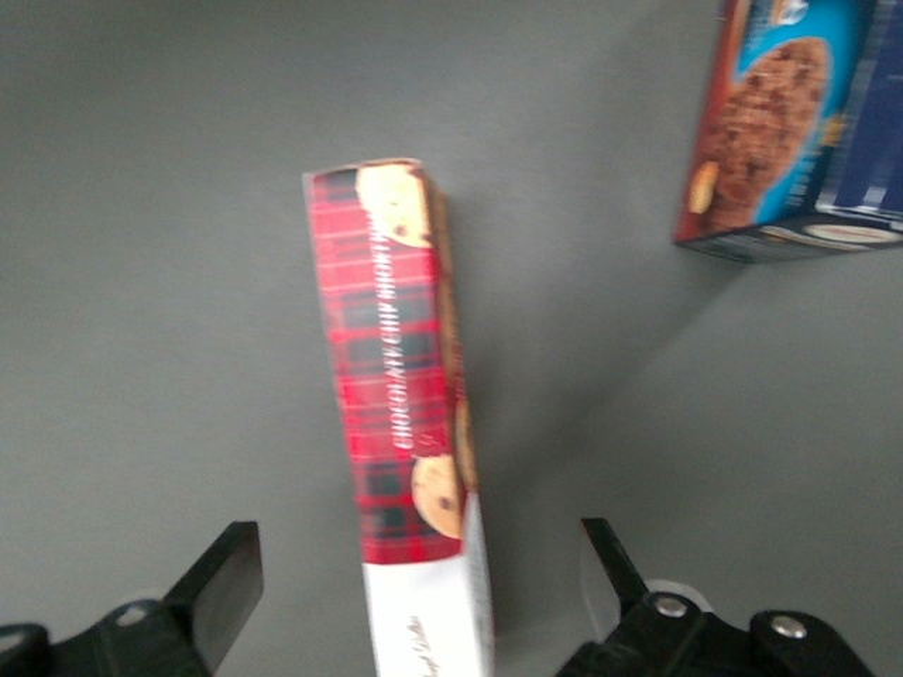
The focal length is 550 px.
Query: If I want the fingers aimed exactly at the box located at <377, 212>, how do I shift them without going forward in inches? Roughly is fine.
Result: Left by 1 inch, then up by 4 inches.
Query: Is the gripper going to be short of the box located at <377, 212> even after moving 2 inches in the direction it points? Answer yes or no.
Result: No.
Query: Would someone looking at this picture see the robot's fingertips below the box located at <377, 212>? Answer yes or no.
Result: Yes.
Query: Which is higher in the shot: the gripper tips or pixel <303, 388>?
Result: In the shot, pixel <303, 388> appears higher than the gripper tips.
